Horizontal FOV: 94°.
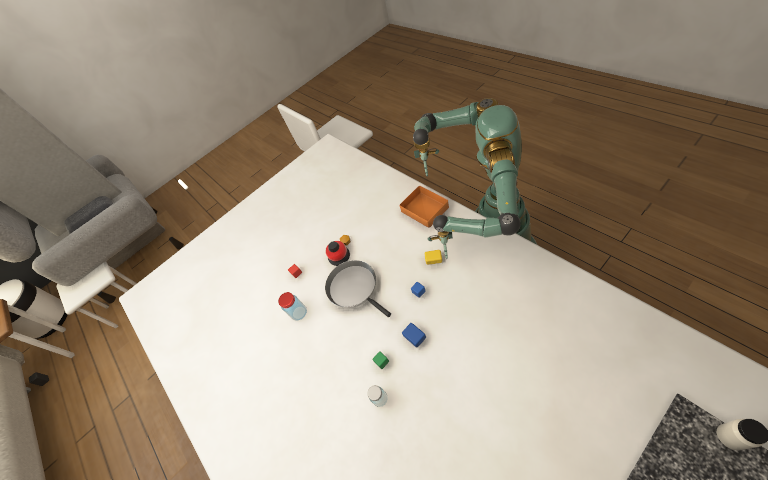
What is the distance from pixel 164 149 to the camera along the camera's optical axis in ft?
11.796

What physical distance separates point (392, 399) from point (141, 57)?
352.3 centimetres

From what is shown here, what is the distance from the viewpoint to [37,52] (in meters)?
2.673

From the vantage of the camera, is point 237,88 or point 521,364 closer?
point 521,364

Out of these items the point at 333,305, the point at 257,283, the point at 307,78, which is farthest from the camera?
the point at 307,78

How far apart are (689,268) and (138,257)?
4.106 metres

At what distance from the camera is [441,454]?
1.199m

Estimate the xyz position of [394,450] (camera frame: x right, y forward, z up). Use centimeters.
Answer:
(3.6, 123.6, -72.3)

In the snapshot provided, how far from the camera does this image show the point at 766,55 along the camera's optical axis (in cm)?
242.6

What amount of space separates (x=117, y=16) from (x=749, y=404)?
14.287 feet

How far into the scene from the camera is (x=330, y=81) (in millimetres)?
4216

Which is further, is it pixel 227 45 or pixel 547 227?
pixel 227 45

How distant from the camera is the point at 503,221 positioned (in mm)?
1308

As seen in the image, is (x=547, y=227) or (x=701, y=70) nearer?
(x=547, y=227)

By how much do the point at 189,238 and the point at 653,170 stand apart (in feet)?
12.168

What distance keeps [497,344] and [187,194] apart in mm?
3353

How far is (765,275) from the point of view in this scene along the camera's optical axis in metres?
1.979

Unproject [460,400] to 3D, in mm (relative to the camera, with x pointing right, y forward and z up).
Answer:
(272, 1280, -571)

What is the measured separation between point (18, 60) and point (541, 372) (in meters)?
3.924

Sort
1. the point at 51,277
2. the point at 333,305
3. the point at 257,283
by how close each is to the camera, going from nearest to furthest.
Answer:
the point at 333,305
the point at 257,283
the point at 51,277

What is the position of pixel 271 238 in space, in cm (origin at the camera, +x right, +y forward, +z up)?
(-60.7, 194.1, 0.8)

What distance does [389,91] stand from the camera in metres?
3.825

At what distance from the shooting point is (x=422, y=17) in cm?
428.4
